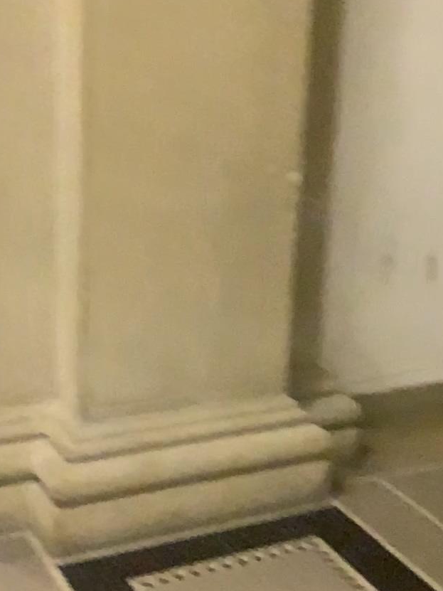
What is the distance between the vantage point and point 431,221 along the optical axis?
3.16 meters

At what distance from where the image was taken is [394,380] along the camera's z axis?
326cm

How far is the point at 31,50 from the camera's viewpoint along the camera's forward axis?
7.88ft

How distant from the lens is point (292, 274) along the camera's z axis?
8.80 feet

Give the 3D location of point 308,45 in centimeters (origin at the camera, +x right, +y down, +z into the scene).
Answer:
(20, -56, 251)

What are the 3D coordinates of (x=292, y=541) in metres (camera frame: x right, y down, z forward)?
(0.17, 0.58, 2.67)

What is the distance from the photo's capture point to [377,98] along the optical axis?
117 inches

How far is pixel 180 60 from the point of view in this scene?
2.39m

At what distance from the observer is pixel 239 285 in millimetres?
2618

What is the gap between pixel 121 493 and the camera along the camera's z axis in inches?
101

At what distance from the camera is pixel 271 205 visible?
259cm
